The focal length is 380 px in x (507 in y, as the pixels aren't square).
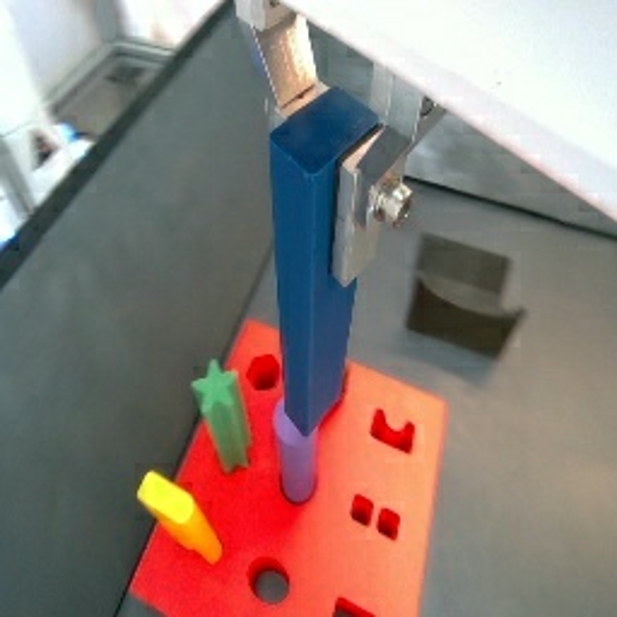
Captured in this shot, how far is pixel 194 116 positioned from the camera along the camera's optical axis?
490mm

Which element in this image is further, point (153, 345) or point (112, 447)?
point (153, 345)

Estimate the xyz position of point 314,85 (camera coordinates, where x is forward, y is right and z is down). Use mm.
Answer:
(139, 5, -63)

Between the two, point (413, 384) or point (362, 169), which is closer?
point (362, 169)

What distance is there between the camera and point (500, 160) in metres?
0.591

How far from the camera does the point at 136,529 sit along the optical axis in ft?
1.219

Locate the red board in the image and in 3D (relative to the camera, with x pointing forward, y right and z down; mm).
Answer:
[336, 519], at (341, 32, 142)

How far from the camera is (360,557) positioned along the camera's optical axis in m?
0.326

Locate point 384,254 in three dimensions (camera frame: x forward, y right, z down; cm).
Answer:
(55.9, 12.3, -6.3)

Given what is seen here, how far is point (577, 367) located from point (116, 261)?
21.70 inches

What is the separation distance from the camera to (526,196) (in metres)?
0.587

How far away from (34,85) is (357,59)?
479mm

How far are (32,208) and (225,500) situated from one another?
37.7 centimetres

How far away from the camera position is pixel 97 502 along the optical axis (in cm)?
35.1

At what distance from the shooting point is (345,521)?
34.1 cm

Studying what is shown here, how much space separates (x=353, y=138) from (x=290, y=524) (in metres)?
0.288

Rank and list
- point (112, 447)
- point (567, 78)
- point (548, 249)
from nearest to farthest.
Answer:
1. point (567, 78)
2. point (112, 447)
3. point (548, 249)

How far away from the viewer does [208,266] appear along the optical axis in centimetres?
47.6
